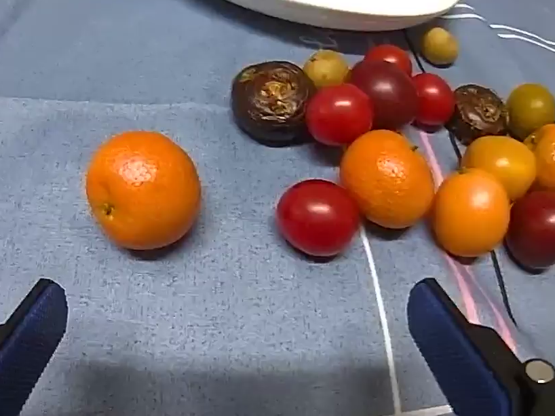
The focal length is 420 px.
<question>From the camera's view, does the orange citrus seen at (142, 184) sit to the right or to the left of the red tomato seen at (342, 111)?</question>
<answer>left</answer>
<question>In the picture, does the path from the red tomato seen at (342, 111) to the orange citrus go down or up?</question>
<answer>down</answer>
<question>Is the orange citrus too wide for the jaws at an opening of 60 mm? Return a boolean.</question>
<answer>false</answer>
